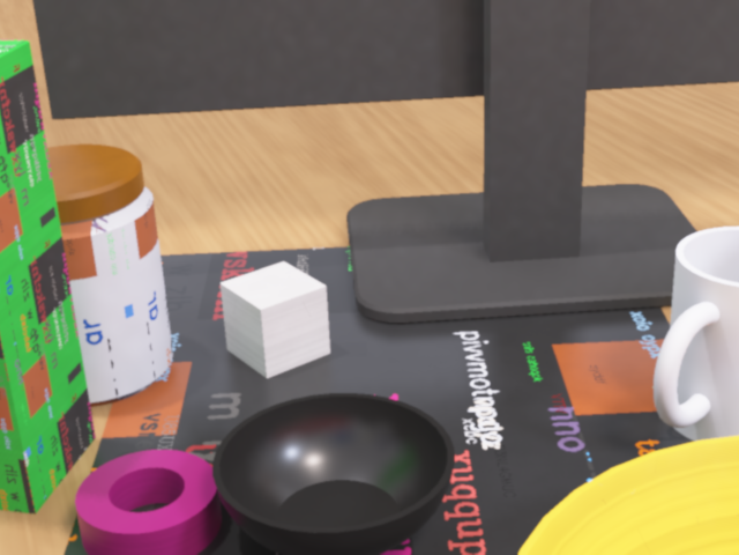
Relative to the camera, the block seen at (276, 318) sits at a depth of 61 cm.
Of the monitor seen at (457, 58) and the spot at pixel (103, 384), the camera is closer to the spot at pixel (103, 384).
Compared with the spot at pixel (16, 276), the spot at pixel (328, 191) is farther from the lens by 36 cm.
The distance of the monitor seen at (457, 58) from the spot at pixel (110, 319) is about 25 cm.
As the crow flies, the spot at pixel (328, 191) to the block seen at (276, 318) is 26 cm.
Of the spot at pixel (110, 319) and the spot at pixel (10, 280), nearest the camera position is the spot at pixel (10, 280).
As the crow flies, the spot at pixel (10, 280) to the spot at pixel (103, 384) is 12 cm.
